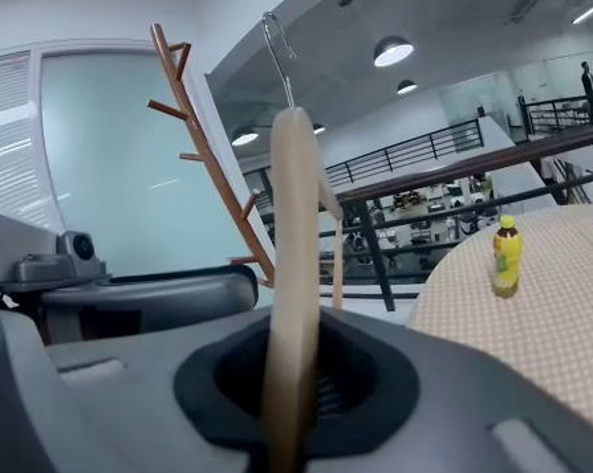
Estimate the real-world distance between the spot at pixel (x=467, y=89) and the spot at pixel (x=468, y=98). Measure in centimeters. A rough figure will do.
29 cm.
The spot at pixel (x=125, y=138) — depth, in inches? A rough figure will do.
32 in.
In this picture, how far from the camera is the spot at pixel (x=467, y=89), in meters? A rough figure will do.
3.75 m.
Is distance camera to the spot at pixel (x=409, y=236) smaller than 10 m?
Yes.
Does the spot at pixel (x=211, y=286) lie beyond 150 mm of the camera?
No.
